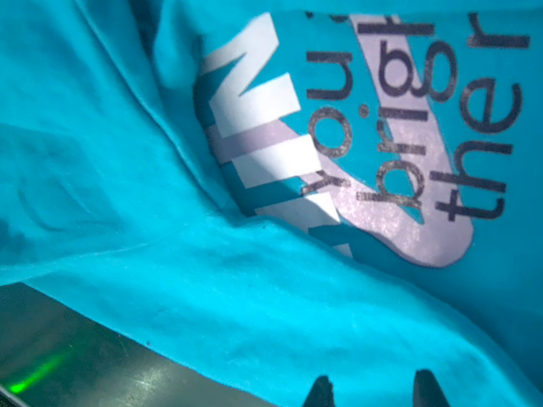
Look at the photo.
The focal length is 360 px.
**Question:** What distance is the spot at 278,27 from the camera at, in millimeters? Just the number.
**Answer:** 95

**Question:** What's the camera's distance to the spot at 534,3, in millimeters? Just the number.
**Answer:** 58

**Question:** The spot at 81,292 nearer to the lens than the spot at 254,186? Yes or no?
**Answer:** no

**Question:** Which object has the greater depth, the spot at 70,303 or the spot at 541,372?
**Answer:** spot at 70,303

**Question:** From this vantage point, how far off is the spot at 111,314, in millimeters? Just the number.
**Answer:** 195

